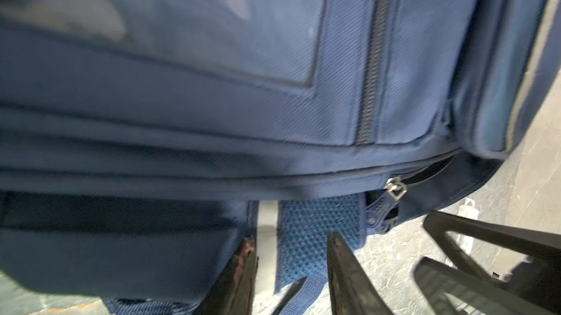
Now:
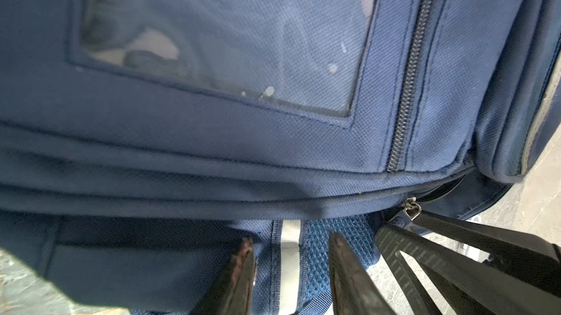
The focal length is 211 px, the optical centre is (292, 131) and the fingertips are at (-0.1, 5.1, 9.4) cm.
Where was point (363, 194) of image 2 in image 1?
[338, 172]
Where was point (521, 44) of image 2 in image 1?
[489, 10]
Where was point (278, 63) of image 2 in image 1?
[229, 32]
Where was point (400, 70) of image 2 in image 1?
[363, 38]
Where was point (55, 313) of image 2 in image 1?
[25, 308]
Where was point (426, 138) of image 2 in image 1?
[397, 109]
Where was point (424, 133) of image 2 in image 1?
[394, 104]
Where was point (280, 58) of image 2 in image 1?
[231, 26]
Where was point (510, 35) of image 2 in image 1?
out of view
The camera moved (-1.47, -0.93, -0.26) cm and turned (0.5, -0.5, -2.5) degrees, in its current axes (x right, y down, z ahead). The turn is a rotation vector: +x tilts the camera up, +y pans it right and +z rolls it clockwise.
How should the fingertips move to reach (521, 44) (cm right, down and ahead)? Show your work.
Match in image 1: (489, 10)
Lens distortion: small
Without the rotation = (489, 10) rotated by (-0.5, 0.5, 2.5) degrees = (497, 20)
Parallax in x = 497 - 521 = -24 px
Pixels from centre = 497 - 292 = 205 px
Depth = (focal length × move right - pixels from centre × move ahead) / parallax = (211 × (-1.47) - 205 × (-0.26)) / (-24) = (-310.17 - (-53.3)) / (-24) = -256.87 / (-24) = 10.7 cm
Right of the camera ≈ 11.6 cm
Down from the camera ≈ -4.1 cm
From the fingertips = (right, down, depth) - fingertips = (11.6, -4.1, 10.7) - (-0.1, 5.1, 9.4) = (11.7, -9.2, 1.3) cm
Would closing now pinch that exact spot? no
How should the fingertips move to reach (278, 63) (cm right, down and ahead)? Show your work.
Match in image 1: (229, 32)
Lens distortion: small
Without the rotation = (229, 32) rotated by (-0.5, 0.5, 2.5) degrees = (236, 32)
Parallax in x = 236 - 278 = -42 px
Pixels from centre = 236 - 292 = -56 px
Depth = (focal length × move right - pixels from centre × move ahead) / parallax = (211 × (-1.47) - (-56) × (-0.26)) / (-42) = (-310.17 - 14.56) / (-42) = -324.73 / (-42) = 7.7 cm
Right of the camera ≈ -0.5 cm
Down from the camera ≈ -2.3 cm
From the fingertips = (right, down, depth) - fingertips = (-0.5, -2.3, 7.7) - (-0.1, 5.1, 9.4) = (-0.4, -7.4, -1.7) cm
Would closing now pinch that exact spot? no
